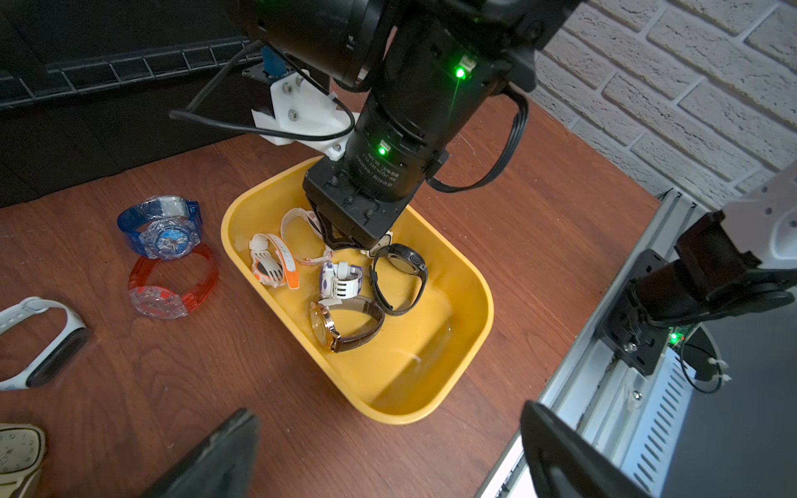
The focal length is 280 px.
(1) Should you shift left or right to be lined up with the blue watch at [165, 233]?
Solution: Left, no doubt.
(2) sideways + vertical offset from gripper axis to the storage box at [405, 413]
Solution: Shift 0.9cm right and 10.5cm down.
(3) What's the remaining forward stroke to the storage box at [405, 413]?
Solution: Close to 7.1cm.
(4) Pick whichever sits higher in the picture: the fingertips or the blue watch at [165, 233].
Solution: In the picture, the blue watch at [165, 233] appears higher than the fingertips.
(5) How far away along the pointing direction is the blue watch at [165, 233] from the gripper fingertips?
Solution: About 16.5cm along the axis.
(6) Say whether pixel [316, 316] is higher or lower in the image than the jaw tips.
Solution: In the image, pixel [316, 316] appears higher than the jaw tips.
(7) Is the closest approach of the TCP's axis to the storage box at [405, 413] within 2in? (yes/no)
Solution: no
